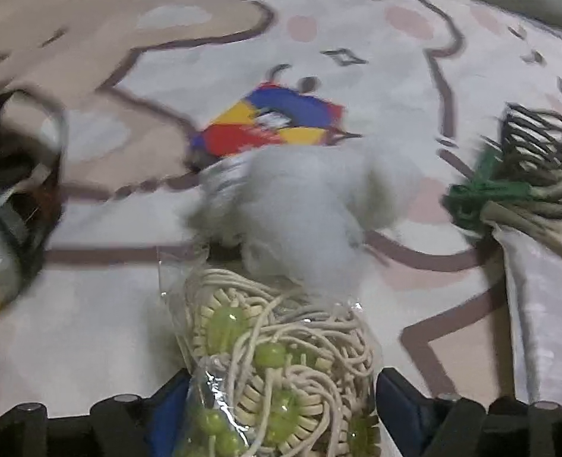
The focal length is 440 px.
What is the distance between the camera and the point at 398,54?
0.35 m

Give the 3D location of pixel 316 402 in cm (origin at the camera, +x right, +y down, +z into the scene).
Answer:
(1.0, 4.8, 11.6)

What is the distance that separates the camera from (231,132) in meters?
0.24

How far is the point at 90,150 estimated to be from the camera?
241mm

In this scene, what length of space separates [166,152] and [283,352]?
0.531 ft

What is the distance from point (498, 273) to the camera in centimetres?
21.5

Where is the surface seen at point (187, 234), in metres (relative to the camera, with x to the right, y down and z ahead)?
(-0.044, 0.002, 0.207)

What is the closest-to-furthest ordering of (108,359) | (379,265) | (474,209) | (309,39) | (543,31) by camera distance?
(108,359)
(379,265)
(474,209)
(309,39)
(543,31)

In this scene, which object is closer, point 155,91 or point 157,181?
point 157,181

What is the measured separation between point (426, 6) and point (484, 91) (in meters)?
0.12

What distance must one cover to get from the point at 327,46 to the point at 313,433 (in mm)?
318

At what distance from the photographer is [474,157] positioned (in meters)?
0.28

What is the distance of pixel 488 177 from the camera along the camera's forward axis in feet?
0.78

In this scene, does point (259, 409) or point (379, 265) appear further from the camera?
point (379, 265)

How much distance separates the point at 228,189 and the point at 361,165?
0.05m

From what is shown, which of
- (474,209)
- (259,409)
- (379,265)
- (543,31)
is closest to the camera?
(259,409)

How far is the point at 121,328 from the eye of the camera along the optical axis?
17.3 cm

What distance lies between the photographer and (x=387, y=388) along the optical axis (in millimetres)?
116

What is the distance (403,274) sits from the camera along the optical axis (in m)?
0.21

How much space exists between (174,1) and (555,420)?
419 millimetres

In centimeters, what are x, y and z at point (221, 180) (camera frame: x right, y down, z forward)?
(-2.5, -2.0, 18.2)

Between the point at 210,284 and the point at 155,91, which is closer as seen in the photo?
the point at 210,284

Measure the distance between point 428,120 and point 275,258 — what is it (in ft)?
0.69
